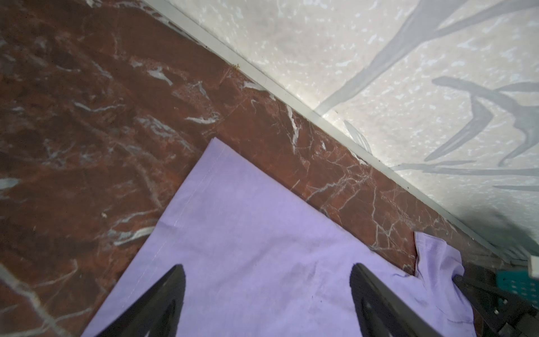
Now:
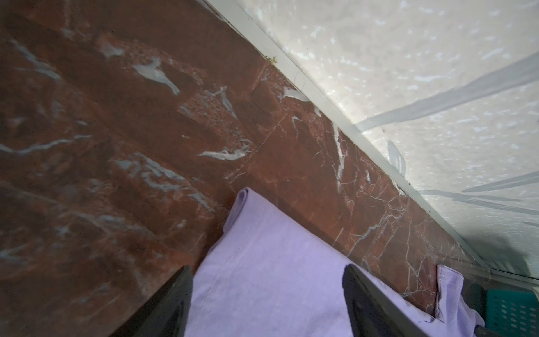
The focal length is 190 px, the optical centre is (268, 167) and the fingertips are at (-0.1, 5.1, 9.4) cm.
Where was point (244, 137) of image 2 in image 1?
[214, 110]
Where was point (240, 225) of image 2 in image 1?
[207, 155]
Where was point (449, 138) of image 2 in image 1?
[384, 109]
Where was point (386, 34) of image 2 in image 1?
[305, 39]
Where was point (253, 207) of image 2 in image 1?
[216, 146]
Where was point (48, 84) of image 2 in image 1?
[106, 80]
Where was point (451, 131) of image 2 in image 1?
[382, 102]
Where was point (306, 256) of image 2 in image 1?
[263, 190]
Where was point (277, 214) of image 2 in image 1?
[235, 154]
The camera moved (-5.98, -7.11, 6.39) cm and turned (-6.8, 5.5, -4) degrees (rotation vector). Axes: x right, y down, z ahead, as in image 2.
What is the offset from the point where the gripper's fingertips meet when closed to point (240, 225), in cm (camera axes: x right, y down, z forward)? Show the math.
Same point in image 1: (207, 155)
Lens distortion: small
Corrected for the turn = (207, 155) rotated by (6.8, -5.5, 4) degrees = (187, 126)
Disparity in y = 126 - 225 = -99 px
Pixels from centre = 126 - 167 = -41 px
Depth = (focal length × move down - pixels from centre × move ahead) / disparity = (190 × (-7.11) - (-41) × 6.39) / (-99) = (-1350.9 - (-261.99)) / (-99) = -1088.91 / (-99) = 11.0 cm
Right of the camera ≈ -1.6 cm
Down from the camera ≈ 3.1 cm
From the fingertips = (right, down, depth) - fingertips = (-1.6, 3.1, 11.0) - (-0.1, 5.1, 9.4) = (-1.5, -2.0, 1.6) cm
Between the fingers? no
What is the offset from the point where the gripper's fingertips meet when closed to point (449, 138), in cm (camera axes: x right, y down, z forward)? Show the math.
Same point in image 1: (384, 109)
Lens distortion: small
Corrected for the turn = (384, 109) rotated by (6.8, -5.5, 4) degrees = (369, 95)
Disparity in x = 369 - 449 = -80 px
Pixels from centre = 369 - 268 = 101 px
Depth = (focal length × move right - pixels from centre × move ahead) / disparity = (190 × (-5.98) - 101 × 6.39) / (-80) = (-1136.2 - 645.39) / (-80) = -1781.59 / (-80) = 22.3 cm
Right of the camera ≈ 21.3 cm
Down from the camera ≈ -3.2 cm
From the fingertips = (right, down, depth) - fingertips = (21.3, -3.2, 22.3) - (-0.1, 5.1, 9.4) = (21.4, -8.3, 12.9) cm
Between the fingers? no
